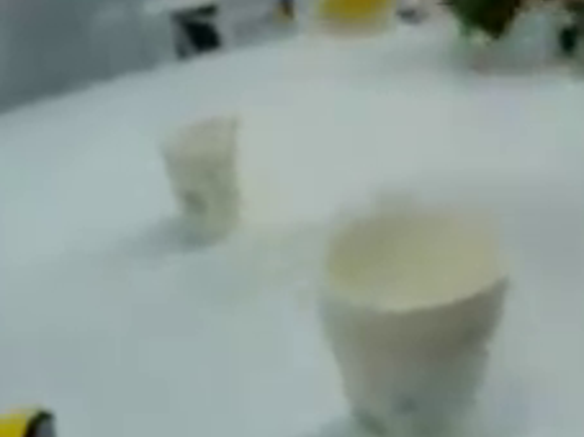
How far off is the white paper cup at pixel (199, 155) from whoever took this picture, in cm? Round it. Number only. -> 40
